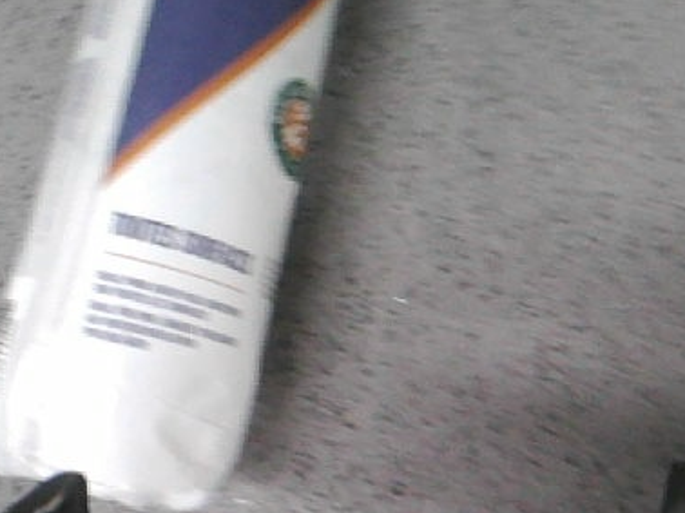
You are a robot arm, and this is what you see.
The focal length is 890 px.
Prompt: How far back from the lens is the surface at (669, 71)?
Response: Roughly 30.7 cm.

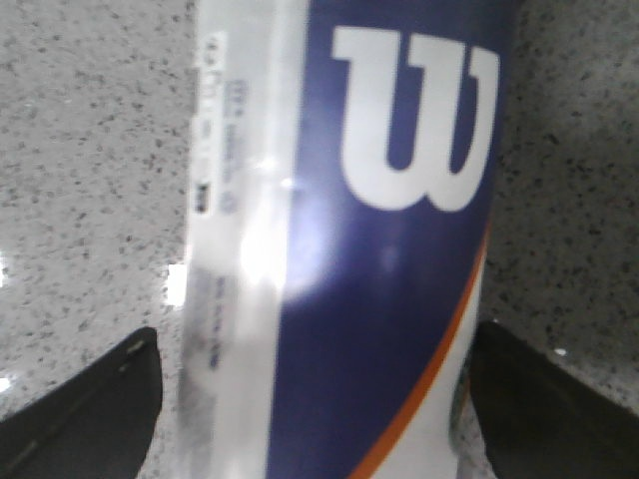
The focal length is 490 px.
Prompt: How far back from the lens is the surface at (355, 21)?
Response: Roughly 8.1 cm.

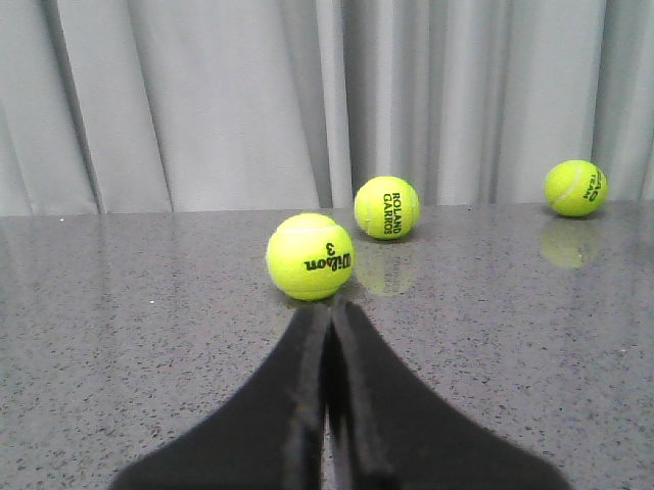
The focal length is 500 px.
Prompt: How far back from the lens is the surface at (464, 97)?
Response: Roughly 62.8 cm.

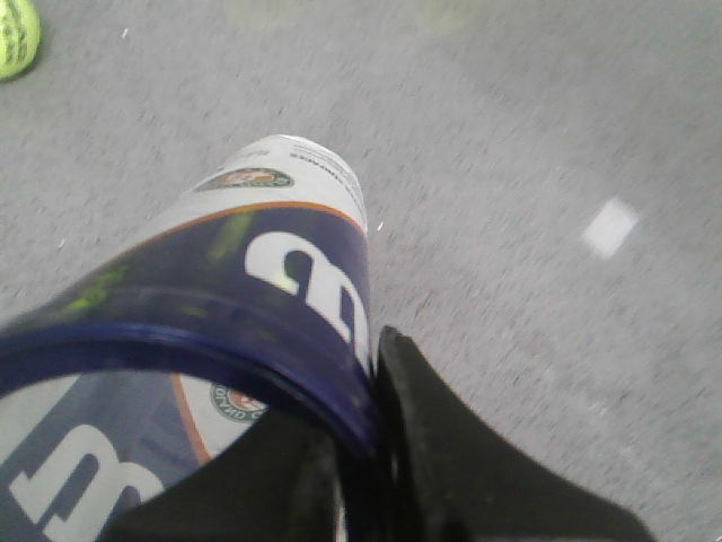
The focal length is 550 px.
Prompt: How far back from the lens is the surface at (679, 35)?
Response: Roughly 53.8 cm.

